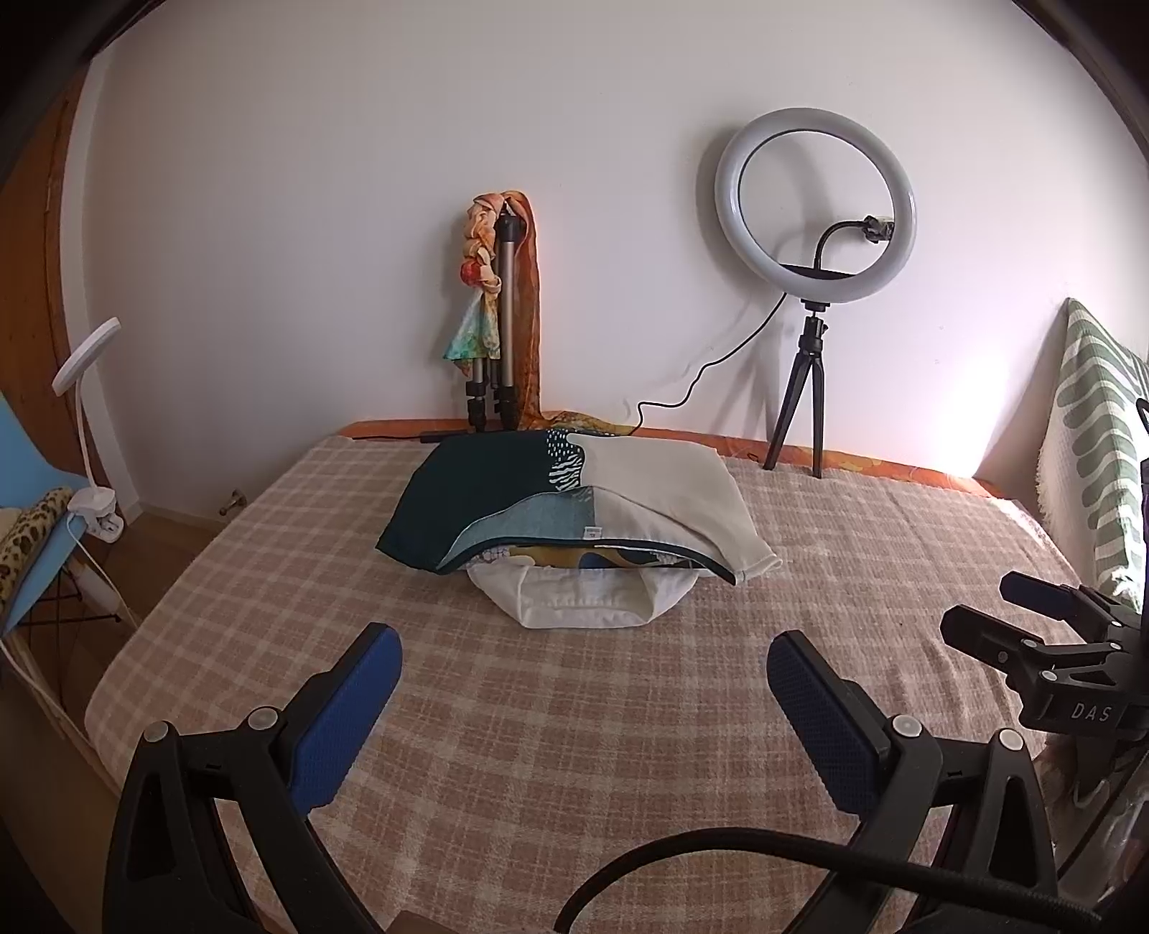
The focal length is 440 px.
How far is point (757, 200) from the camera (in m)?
0.444
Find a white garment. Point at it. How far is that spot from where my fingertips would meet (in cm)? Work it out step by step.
Where the fingertips would meet: at (578, 612), depth ≈ 13.1 cm
White garment: at (544, 598), depth ≈ 33.2 cm
Ahead = object depth - fingertip depth = 33.2 - 13.1 = 20.1 cm
Right of the fingertips ≈ -2.7 cm
Down from the fingertips ≈ 4.2 cm
Straight-line distance = √(ahead² + right² + down²) = √(20.1² + (-2.7)² + 4.2²) = 20.7 cm
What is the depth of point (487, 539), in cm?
34.4
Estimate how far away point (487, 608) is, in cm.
34.1
